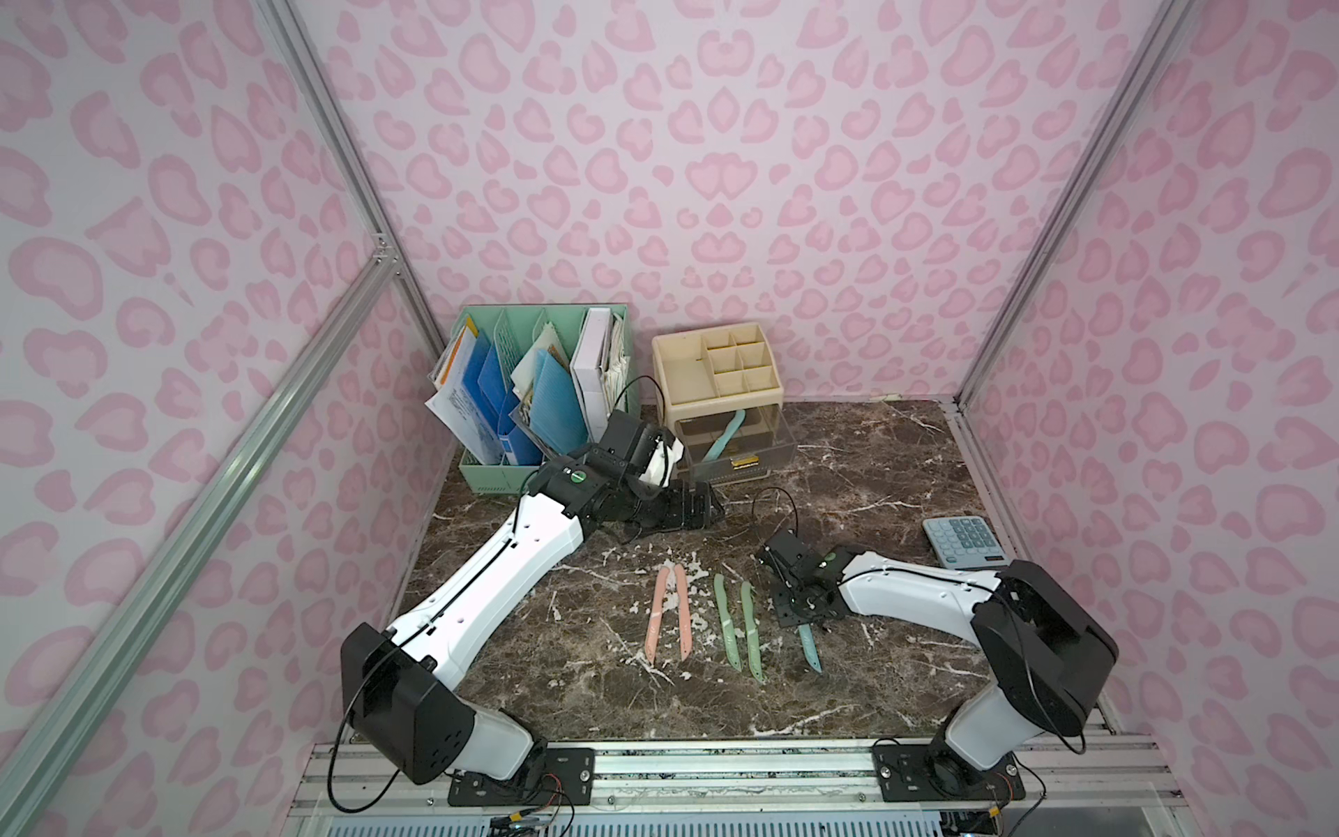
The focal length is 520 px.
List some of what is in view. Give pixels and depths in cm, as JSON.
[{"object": "blue folders in organizer", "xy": [491, 400], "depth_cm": 99.7}]
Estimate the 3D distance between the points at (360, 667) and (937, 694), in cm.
80.0
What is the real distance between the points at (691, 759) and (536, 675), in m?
0.28
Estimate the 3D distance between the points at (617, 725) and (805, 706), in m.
0.29
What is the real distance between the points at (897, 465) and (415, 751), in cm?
99.0
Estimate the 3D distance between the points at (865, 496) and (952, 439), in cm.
27.6
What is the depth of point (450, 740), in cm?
44.5
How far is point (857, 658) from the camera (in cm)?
86.0
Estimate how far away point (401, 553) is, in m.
1.01
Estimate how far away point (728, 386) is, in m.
0.93
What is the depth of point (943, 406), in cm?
125.5
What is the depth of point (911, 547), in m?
1.00
